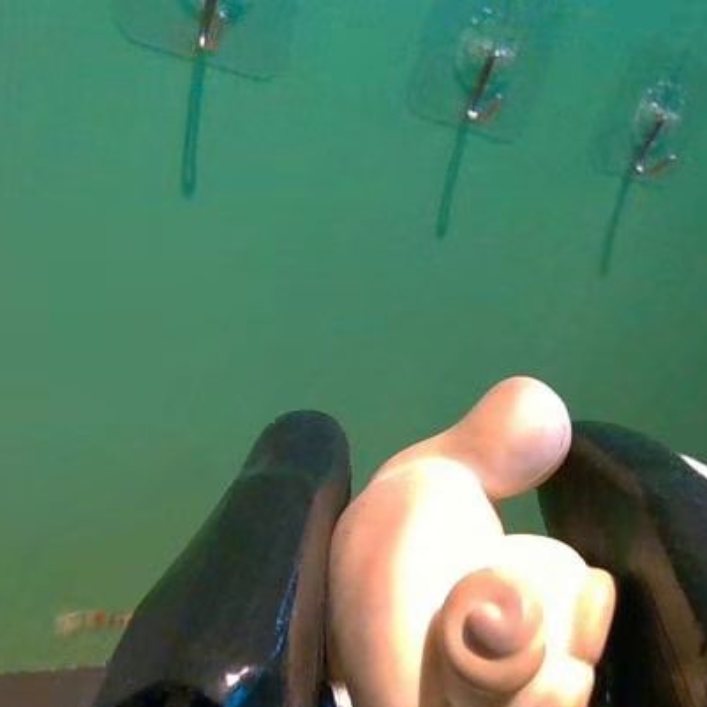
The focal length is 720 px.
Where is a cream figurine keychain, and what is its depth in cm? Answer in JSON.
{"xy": [469, 587], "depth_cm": 6.9}
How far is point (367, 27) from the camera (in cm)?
25.2
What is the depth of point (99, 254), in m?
0.255
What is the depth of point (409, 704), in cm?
6.9
